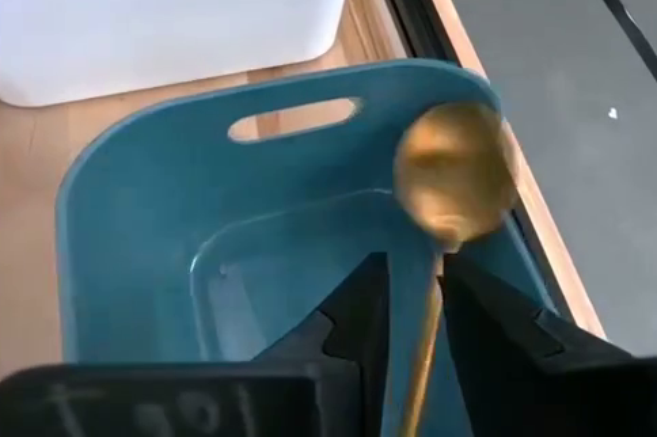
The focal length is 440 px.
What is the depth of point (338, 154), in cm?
18.6
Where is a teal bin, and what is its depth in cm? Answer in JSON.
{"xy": [217, 228], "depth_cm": 18.9}
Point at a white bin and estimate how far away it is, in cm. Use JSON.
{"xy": [67, 29], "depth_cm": 18.0}
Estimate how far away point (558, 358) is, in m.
0.057
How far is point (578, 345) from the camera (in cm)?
6.2
